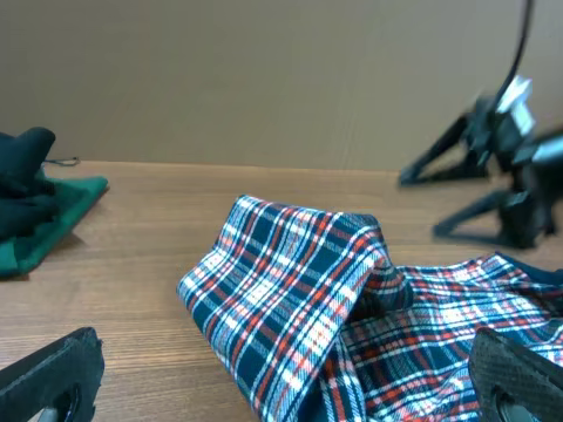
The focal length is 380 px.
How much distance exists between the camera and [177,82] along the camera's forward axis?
1.764ft

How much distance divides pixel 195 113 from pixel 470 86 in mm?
445

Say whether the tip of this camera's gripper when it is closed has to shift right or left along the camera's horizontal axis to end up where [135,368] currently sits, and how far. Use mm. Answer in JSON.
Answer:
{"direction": "left", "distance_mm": 108}

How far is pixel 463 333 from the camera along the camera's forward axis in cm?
33.6

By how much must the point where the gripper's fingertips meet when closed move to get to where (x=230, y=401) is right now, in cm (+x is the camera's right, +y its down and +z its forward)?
(-3.7, 9.9, 17.0)

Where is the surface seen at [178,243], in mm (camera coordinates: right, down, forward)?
(-112, 35, 418)

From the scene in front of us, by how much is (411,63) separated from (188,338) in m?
0.506

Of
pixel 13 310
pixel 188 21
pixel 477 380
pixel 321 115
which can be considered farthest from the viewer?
pixel 321 115

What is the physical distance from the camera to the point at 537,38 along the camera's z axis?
588 mm

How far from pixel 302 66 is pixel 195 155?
0.694ft

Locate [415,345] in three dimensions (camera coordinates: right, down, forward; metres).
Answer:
(0.110, 0.110, 0.307)

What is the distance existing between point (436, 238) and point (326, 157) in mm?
232

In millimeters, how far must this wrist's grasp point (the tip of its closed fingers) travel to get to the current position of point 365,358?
217

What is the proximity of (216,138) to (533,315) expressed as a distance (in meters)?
0.468

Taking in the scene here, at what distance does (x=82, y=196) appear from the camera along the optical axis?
0.457m

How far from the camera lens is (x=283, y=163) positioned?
24.95 inches

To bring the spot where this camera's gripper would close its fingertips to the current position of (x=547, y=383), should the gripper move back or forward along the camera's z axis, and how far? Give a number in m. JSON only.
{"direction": "back", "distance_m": 0.029}

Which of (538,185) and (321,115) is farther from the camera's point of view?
(321,115)

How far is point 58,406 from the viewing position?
8.3cm

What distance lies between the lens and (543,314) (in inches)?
14.46

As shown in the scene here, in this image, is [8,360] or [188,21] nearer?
[8,360]

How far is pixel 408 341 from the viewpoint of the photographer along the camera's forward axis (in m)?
0.309

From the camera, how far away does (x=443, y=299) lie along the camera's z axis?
376mm

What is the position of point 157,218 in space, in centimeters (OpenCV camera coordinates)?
(-14.8, 0.9, 45.8)

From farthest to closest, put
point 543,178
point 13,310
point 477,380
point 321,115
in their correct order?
point 321,115 > point 13,310 > point 543,178 > point 477,380

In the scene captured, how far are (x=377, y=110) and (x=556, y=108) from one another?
1.126 ft

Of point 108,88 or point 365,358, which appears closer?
point 365,358
